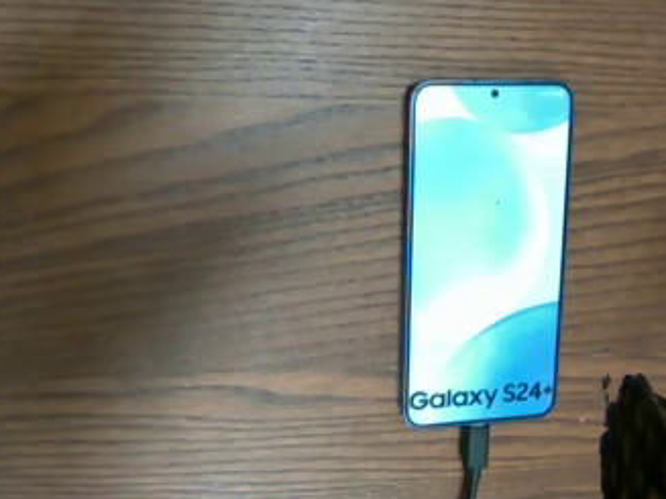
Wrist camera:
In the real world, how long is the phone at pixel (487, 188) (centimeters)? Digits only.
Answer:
15.5
